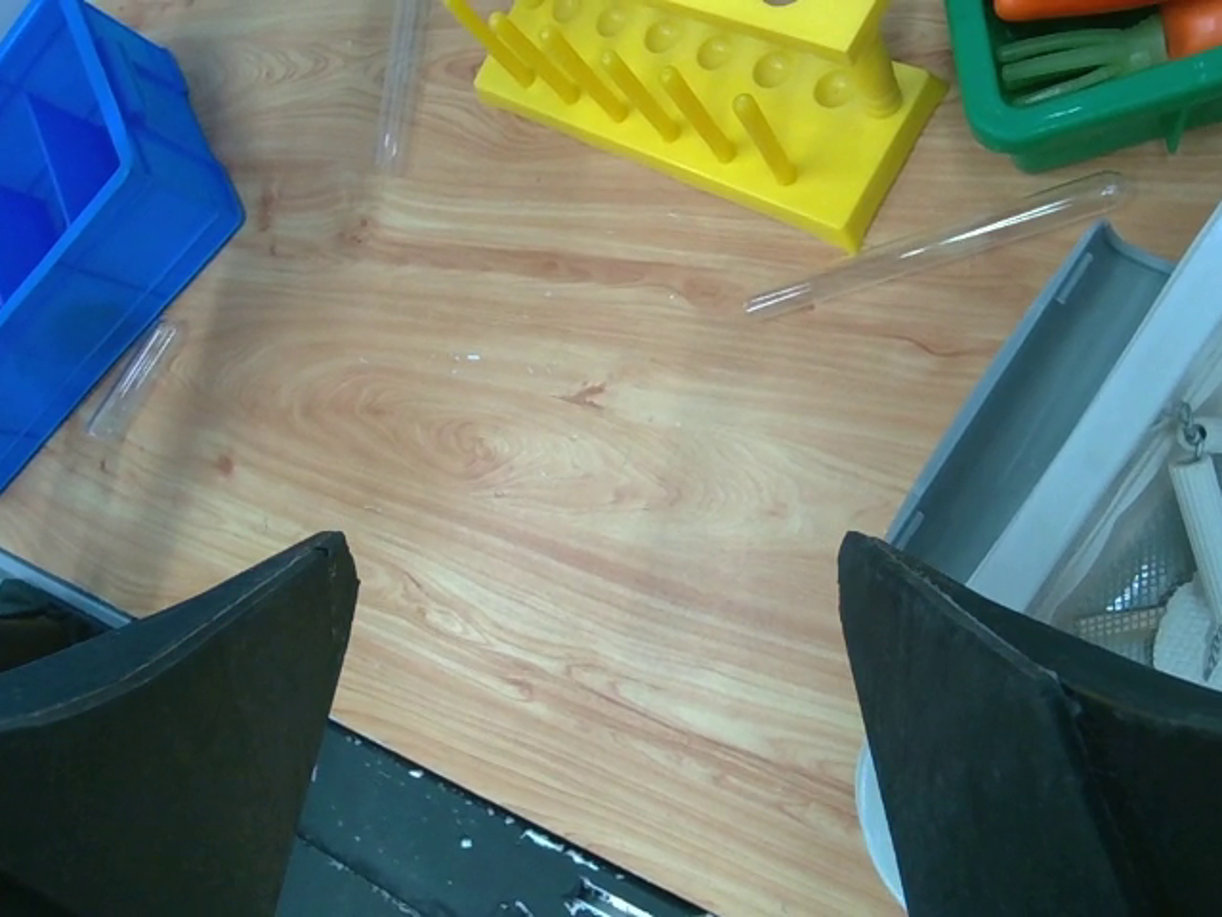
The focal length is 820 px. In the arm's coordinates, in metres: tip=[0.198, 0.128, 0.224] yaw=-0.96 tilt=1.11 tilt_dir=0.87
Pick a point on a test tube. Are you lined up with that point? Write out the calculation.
Test tube: at (1089, 195)
Going straight down, the gripper lands at: (823, 575)
Error right in the picture: about 0.107 m
Error up in the picture: about 0.140 m
Picture right, in the arm's axes = (cos(yaw), sin(yaw)) = (cos(-0.96), sin(-0.96)) = (0.574, -0.819)
Picture up, in the arm's axes = (-sin(yaw), cos(yaw)) = (0.819, 0.574)
Move = error right * picture right + error up * picture up = 0.107 * (0.574, -0.819) + 0.140 * (0.819, 0.574) = (0.176, -0.007) m
Goal = tip + move = (0.198, 0.128) + (0.176, -0.007) = (0.374, 0.121) m
Length of the move = sqrt(0.176^2 + (-0.007)^2) = 0.176 m
Lined up (within 0.02 m)? 0.176 >= 0.02, so no
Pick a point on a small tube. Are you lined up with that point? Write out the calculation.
Small tube: at (1196, 486)
Going straight down, the gripper lands at: (823, 575)
Error right in the picture: about 0.121 m
Error up in the picture: about 0.024 m
Picture right, in the arm's axes = (cos(yaw), sin(yaw)) = (cos(-0.96), sin(-0.96)) = (0.574, -0.819)
Picture up, in the arm's axes = (-sin(yaw), cos(yaw)) = (0.819, 0.574)
Move = error right * picture right + error up * picture up = 0.121 * (0.574, -0.819) + 0.024 * (0.819, 0.574) = (0.089, -0.085) m
Goal = tip + move = (0.198, 0.128) + (0.089, -0.085) = (0.287, 0.043) m
Length of the move = sqrt(0.089^2 + (-0.085)^2) = 0.123 m
Lined up (within 0.02 m)? 0.123 >= 0.02, so no
